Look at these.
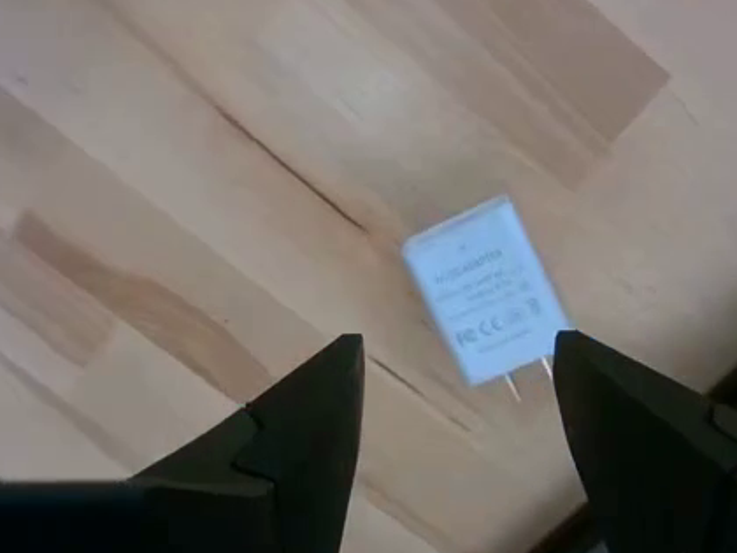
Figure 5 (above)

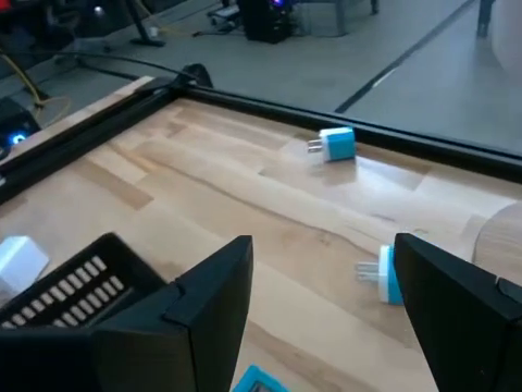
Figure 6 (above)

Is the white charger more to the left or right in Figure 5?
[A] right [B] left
A
